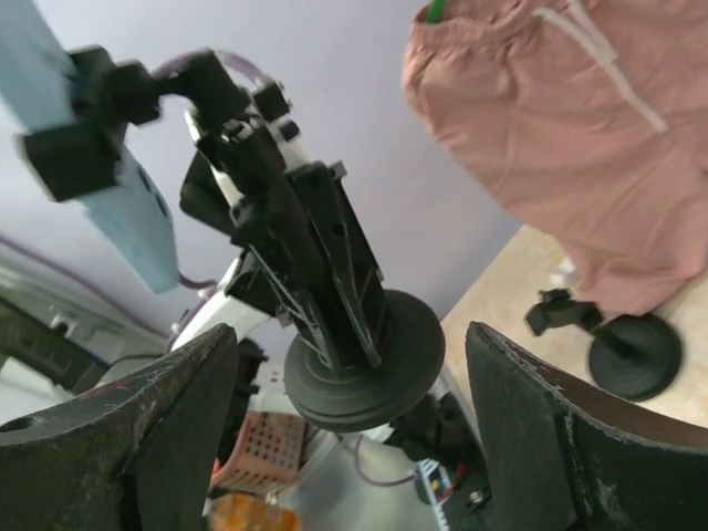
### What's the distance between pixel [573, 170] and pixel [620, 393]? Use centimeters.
My estimate is 27 cm.

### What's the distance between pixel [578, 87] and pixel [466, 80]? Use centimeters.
My estimate is 12 cm.

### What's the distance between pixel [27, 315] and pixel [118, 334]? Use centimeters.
My estimate is 20 cm.

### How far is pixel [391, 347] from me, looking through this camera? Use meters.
Depth: 0.30 m.

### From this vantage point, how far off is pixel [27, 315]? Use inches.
Roughly 27 in.

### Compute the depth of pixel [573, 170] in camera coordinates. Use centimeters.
Roughly 58 cm.

